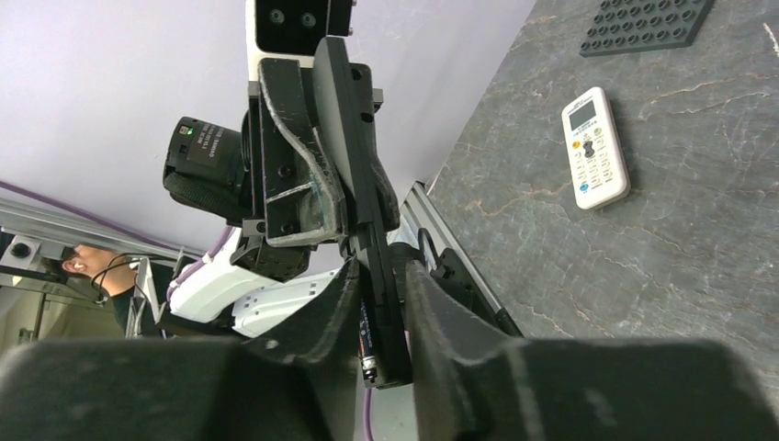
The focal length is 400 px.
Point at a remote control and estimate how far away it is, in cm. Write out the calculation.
Pixel: (599, 170)
Edge pixels: (568, 154), (618, 142)
Apparent size = √((618 - 568)² + (154 - 142)²) = 51 px
Real size ≈ 4.9 cm
Depth = focal length · real size / apparent size = 400 · 4.9 / 51 = 38.4 cm
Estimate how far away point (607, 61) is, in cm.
43.5
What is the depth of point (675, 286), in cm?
30.5
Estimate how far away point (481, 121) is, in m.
0.623
